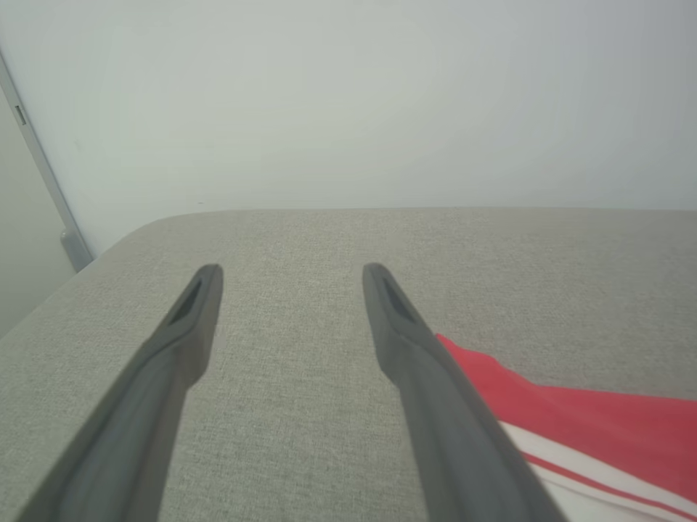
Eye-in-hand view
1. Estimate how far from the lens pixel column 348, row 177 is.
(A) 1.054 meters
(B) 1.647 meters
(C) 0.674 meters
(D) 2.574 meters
C
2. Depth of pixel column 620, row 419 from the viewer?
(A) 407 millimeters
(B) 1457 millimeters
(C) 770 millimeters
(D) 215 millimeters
D
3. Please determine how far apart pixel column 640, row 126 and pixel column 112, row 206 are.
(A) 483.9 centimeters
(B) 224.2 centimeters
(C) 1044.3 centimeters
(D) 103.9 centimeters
D
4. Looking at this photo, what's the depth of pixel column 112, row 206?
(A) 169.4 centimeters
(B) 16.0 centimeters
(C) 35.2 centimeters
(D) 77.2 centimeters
D
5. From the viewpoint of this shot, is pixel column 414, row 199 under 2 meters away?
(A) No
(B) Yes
B
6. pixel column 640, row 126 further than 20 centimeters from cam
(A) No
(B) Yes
B
